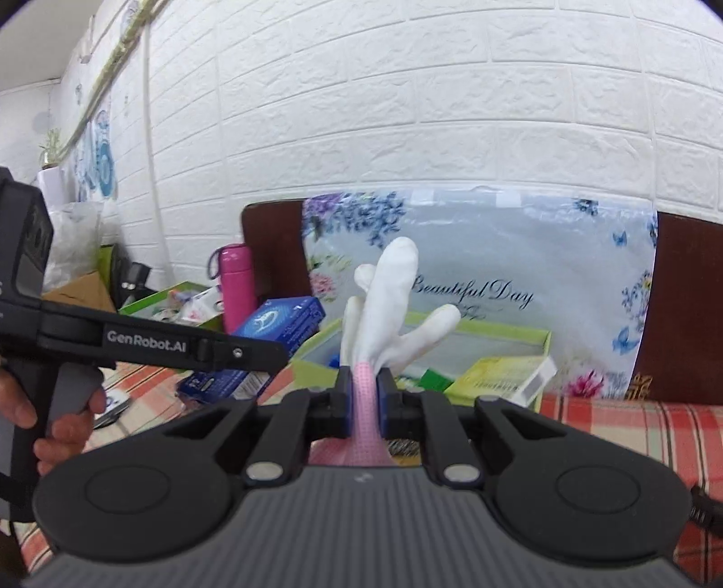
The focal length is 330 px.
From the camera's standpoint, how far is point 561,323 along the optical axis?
0.357 metres

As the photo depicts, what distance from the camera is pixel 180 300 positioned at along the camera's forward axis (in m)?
0.709

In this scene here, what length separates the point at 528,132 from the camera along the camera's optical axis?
12.80 inches

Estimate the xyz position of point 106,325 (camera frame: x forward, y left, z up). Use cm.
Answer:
(10.3, 10.0, -1.3)

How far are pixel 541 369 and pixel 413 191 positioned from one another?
0.261m

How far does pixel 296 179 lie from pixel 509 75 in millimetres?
355

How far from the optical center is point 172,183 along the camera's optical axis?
704 millimetres

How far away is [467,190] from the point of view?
380mm

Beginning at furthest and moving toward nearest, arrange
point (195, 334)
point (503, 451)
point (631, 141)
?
point (631, 141) → point (195, 334) → point (503, 451)

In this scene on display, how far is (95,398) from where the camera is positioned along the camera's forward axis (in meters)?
0.126

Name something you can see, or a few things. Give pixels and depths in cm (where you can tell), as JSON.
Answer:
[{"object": "white glove", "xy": [389, 293]}, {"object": "green box", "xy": [497, 335], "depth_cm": 39.9}, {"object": "yellow-green carton", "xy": [502, 376], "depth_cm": 31.0}]

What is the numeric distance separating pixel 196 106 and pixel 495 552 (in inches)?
31.09

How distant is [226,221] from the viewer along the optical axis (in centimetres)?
63.8

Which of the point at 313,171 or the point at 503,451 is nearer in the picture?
the point at 503,451

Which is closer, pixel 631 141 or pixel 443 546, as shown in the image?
pixel 443 546

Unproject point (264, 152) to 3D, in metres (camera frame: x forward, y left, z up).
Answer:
(0.528, 0.170, 0.242)

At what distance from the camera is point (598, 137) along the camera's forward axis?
0.926 feet

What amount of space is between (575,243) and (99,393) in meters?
0.437
